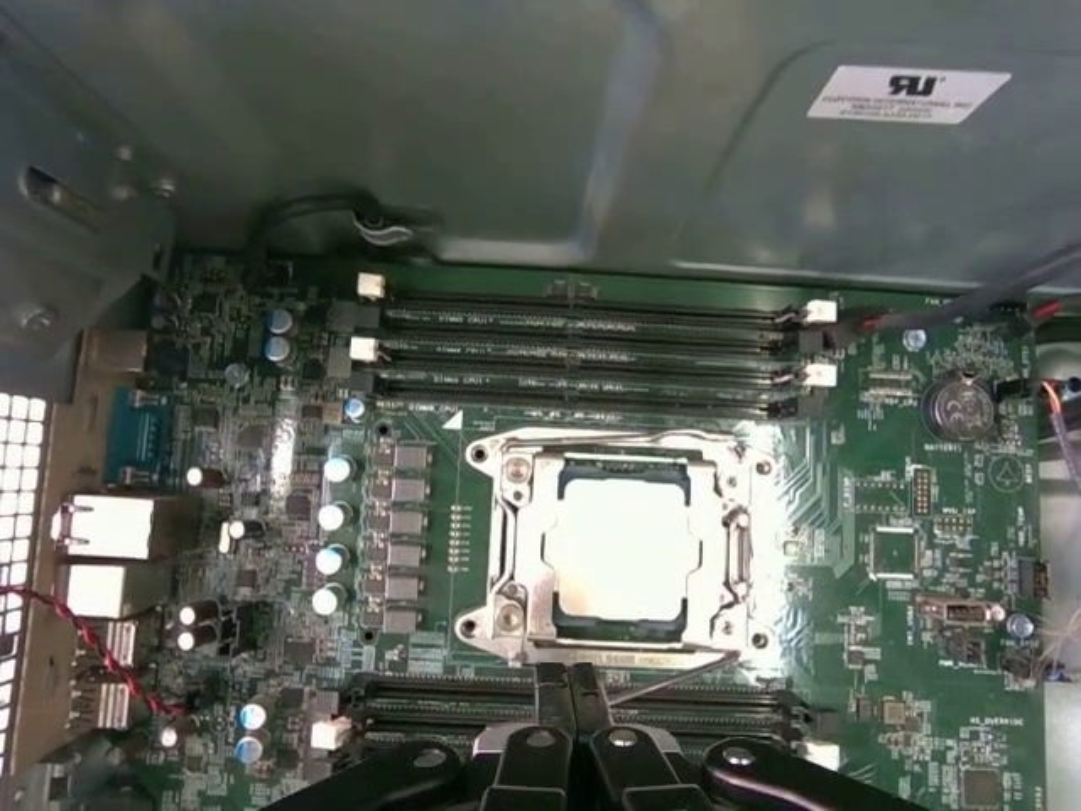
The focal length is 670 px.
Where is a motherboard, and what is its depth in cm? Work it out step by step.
Position in the image: (418, 482)
Opposite edges: (68, 532), (1037, 532)
Span in pixels = 1037 - 68 = 969 px
Real span ≈ 30.3 cm
Distance = focal length · real span / span in pixels = 670 · 30.3 / 969 = 21.0 cm
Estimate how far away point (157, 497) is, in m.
0.19
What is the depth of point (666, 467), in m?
0.22
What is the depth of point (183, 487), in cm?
21.6
